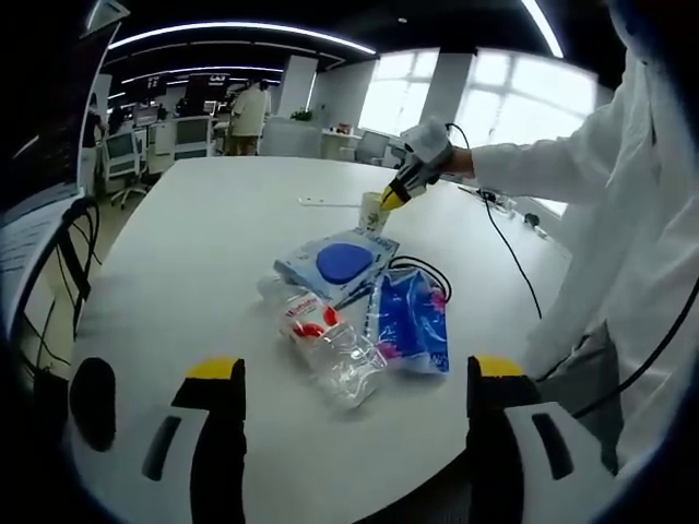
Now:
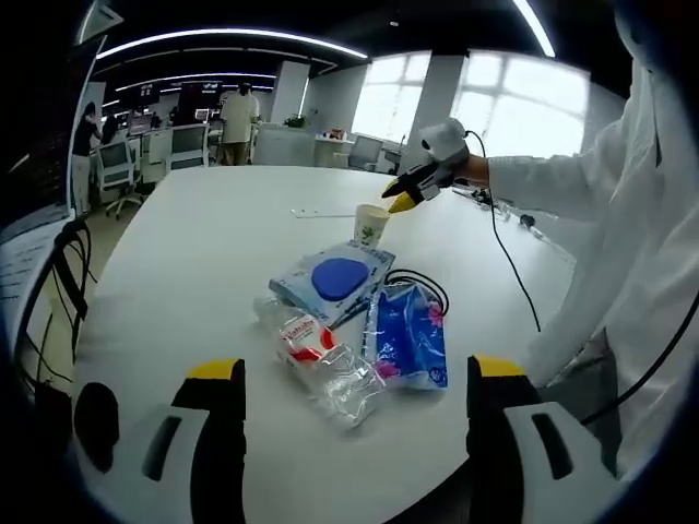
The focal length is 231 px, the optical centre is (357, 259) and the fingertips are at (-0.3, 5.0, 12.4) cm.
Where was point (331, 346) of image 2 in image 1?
[334, 323]
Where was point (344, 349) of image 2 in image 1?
[347, 327]
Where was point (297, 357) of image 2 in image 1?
[299, 333]
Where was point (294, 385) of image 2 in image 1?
[296, 363]
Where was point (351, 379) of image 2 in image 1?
[352, 356]
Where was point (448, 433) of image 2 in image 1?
[448, 420]
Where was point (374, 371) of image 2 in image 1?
[375, 351]
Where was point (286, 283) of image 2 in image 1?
[291, 264]
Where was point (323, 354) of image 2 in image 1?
[325, 330]
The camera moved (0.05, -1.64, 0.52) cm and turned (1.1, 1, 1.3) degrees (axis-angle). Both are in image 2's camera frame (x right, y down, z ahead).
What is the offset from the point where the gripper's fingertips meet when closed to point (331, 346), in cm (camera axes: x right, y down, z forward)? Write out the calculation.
Match in image 1: (334, 323)
Lens distortion: too large to triangulate
Depth by eye ≈ 20.2 cm
Right of the camera ≈ -2.4 cm
Down from the camera ≈ 8.0 cm
Offset = (right, down, depth) - fingertips = (-2.4, 8.0, 20.2) - (-0.3, 5.0, 12.4) = (-2.1, 3.0, 7.8) cm
Between the fingers? no
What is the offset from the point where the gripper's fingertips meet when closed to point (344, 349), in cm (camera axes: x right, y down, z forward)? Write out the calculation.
Match in image 1: (347, 327)
Lens distortion: too large to triangulate
Depth by eye ≈ 20.7 cm
Right of the camera ≈ -1.2 cm
Down from the camera ≈ 8.5 cm
Offset = (right, down, depth) - fingertips = (-1.2, 8.5, 20.7) - (-0.3, 5.0, 12.4) = (-0.9, 3.5, 8.3) cm
Between the fingers? no
